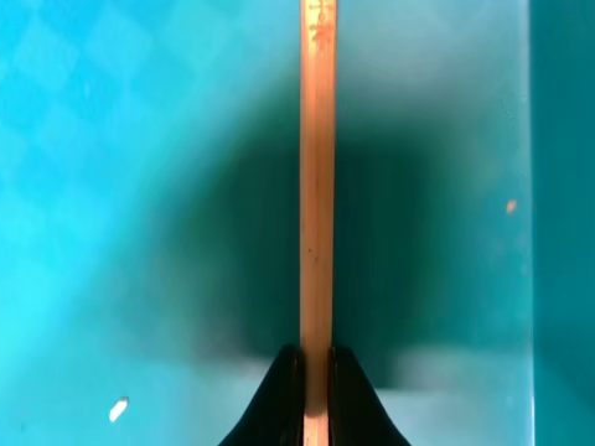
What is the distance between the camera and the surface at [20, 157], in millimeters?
99 mm.

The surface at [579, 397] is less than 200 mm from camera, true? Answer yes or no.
Yes.

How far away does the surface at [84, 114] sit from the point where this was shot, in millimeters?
95 mm.

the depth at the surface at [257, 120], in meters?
0.090 m.

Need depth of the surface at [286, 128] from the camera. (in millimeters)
89 mm.

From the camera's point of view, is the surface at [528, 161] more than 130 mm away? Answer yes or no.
No.

